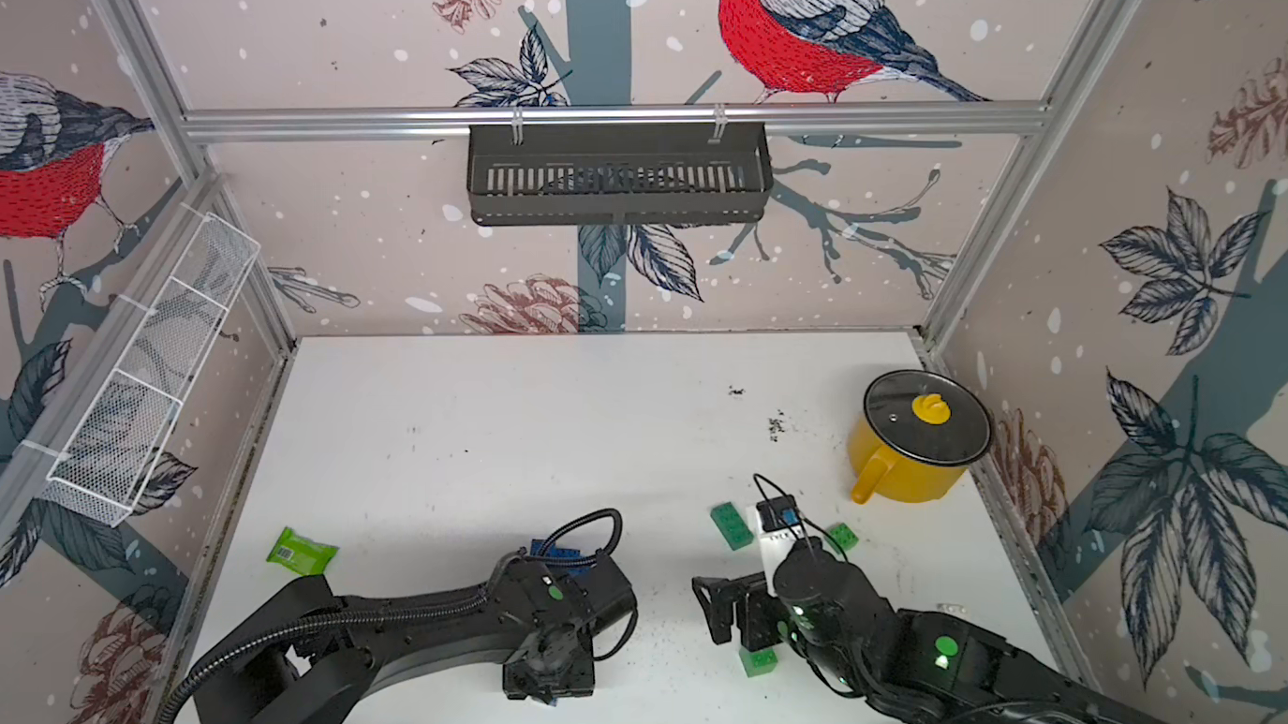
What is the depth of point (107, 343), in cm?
75.2
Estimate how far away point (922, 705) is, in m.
0.511
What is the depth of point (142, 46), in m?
0.848
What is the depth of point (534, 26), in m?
0.880
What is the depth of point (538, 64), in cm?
92.0
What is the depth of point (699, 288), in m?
1.211
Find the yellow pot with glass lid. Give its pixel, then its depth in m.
(917, 433), 0.958 m
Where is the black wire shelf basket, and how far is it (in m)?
(521, 174), 0.954 m
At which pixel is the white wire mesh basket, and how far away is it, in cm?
(113, 450), 81.2 cm
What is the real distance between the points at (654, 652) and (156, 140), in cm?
96.0
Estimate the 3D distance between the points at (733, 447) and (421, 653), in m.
0.703
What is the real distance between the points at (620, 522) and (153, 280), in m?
0.632
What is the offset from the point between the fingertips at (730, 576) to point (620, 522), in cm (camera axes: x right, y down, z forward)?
-12.4, -6.3, -0.9
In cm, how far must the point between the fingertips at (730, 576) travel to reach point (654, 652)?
18.1
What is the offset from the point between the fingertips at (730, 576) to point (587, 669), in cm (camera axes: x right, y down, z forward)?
-16.0, 10.0, -1.0
